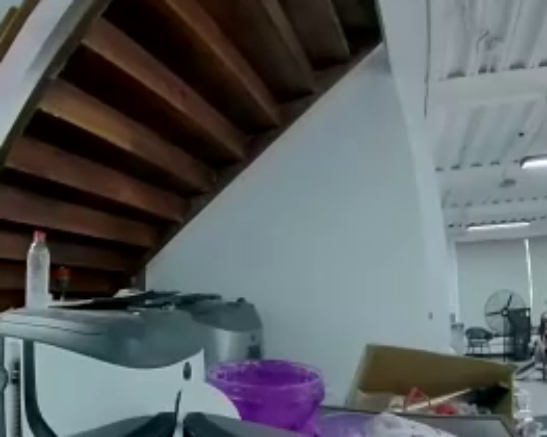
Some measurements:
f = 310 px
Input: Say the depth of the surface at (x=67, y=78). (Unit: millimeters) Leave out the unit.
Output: 968
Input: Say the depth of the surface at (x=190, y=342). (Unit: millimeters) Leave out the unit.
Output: 779
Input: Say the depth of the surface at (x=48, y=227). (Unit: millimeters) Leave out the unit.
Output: 1292
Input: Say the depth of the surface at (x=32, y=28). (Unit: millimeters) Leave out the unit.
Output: 948
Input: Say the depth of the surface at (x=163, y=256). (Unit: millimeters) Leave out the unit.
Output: 1960
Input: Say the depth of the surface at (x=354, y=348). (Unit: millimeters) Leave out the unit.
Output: 1574
